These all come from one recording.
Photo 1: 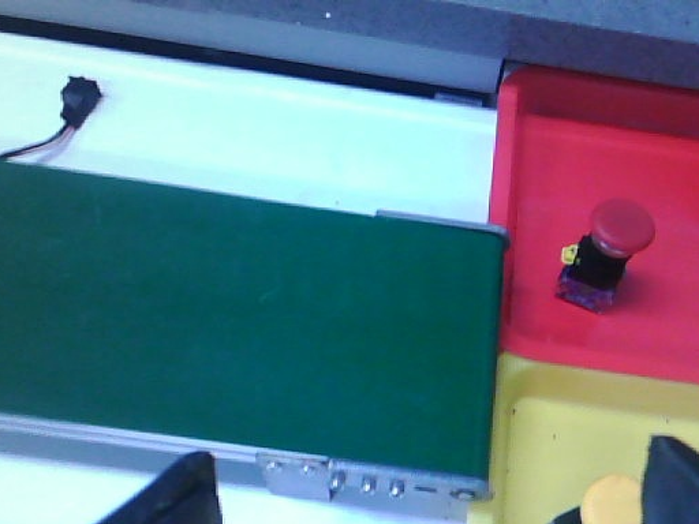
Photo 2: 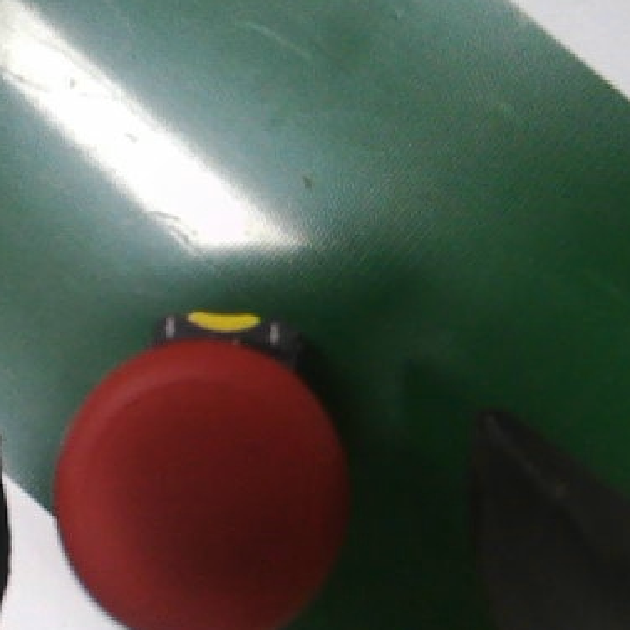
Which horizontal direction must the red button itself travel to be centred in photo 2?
right
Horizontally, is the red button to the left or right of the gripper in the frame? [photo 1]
right
